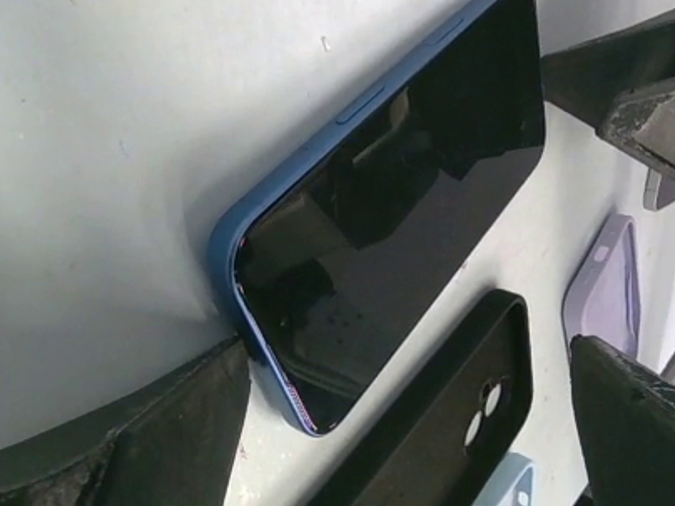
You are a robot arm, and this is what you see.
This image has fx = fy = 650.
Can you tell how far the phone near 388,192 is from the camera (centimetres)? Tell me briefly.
The depth is 17.2 centimetres.
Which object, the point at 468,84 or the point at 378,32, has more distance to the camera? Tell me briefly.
The farther one is the point at 468,84.
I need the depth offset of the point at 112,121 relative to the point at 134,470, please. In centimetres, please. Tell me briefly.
The gap is 2.5 centimetres.
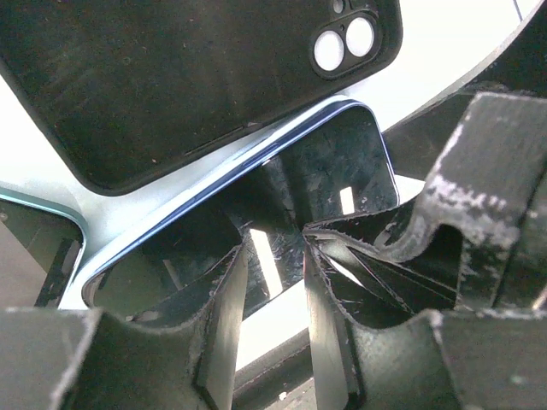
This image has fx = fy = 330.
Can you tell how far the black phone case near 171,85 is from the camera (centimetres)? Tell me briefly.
The depth is 12.8 centimetres.
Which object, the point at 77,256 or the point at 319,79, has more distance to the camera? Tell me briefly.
The farther one is the point at 319,79.
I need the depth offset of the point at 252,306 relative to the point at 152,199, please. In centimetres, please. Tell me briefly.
The gap is 3.0 centimetres.
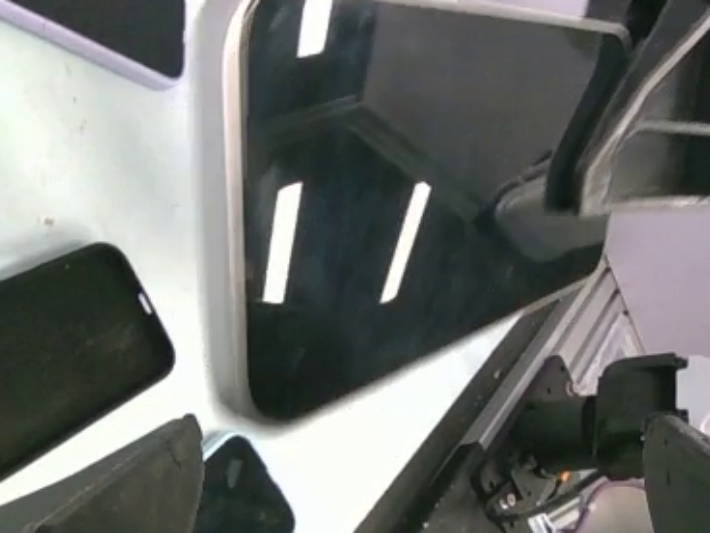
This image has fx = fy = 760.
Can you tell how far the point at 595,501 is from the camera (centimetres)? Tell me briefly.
The depth is 70.6 centimetres.
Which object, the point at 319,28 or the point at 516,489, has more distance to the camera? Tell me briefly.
The farther one is the point at 516,489.
